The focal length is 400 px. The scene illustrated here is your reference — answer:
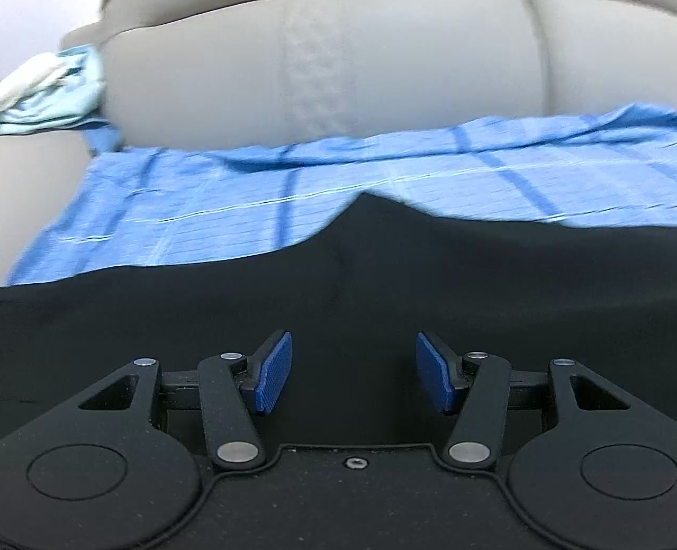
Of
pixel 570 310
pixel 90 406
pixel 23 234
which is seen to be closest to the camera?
pixel 90 406

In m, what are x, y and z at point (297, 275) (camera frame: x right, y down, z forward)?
(-0.024, 0.000, 0.232)

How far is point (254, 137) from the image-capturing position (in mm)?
490

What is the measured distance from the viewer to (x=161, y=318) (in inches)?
8.72

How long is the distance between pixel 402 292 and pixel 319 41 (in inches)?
15.57

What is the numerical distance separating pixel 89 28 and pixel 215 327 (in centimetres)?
76.2

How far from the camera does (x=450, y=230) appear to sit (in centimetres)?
23.4

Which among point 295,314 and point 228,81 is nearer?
point 295,314

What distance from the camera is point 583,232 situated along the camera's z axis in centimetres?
21.6

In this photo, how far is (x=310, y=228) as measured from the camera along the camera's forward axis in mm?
312

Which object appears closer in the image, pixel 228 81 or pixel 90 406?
pixel 90 406

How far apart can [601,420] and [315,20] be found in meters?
0.53

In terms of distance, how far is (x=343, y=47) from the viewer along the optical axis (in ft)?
1.46

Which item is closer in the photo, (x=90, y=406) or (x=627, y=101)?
(x=90, y=406)

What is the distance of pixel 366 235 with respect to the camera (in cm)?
23.7

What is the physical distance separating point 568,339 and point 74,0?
113.2cm

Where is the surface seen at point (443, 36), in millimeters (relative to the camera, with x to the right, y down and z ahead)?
(138, -316, 440)

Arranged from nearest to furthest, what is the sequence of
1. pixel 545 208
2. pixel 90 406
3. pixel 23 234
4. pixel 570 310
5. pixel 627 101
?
pixel 90 406 → pixel 570 310 → pixel 545 208 → pixel 23 234 → pixel 627 101

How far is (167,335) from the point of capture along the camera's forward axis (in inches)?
8.39

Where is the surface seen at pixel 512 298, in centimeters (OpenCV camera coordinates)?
(9.0, 1.3, 19.1)

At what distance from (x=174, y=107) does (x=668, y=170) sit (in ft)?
2.12

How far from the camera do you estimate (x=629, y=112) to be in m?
0.42

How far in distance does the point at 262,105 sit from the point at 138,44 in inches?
9.74
